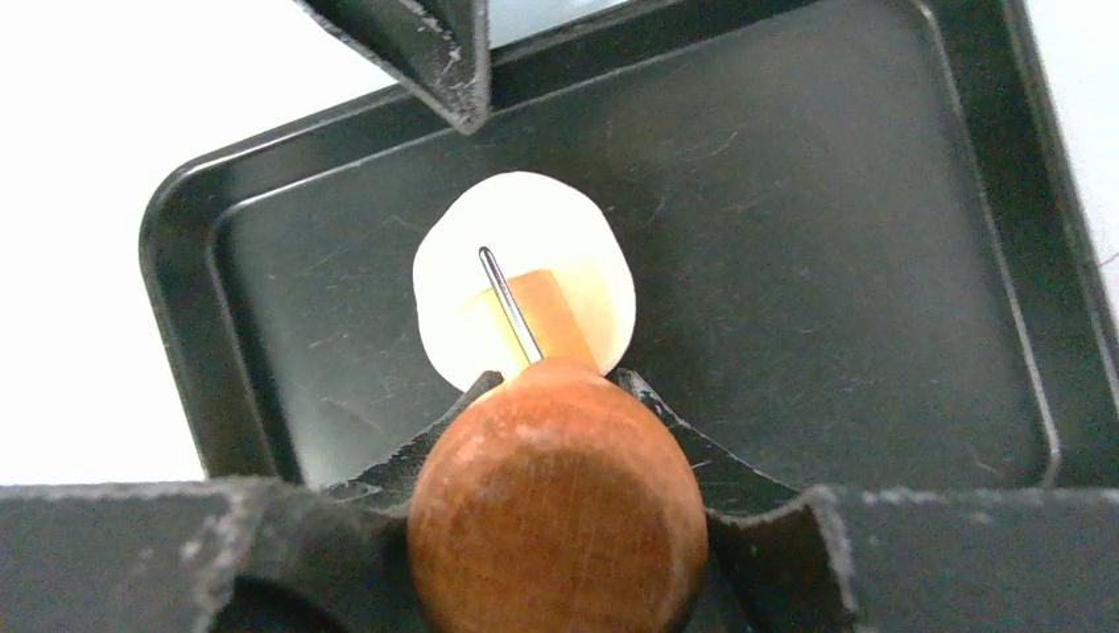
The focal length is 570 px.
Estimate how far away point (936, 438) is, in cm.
22.2
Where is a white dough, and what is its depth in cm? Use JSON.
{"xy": [519, 214], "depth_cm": 21.6}
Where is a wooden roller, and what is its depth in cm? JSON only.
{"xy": [557, 524], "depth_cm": 6.1}
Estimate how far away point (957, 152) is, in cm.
21.6
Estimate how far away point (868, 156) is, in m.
0.220
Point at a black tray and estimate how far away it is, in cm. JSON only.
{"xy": [805, 144], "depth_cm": 22.2}
